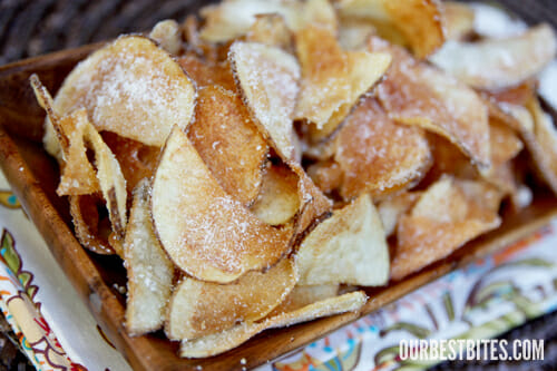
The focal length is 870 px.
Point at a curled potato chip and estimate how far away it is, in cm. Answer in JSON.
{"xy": [271, 322], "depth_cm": 28.1}
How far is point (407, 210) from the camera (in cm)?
34.6
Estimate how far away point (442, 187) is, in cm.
34.6
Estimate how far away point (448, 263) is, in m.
0.337
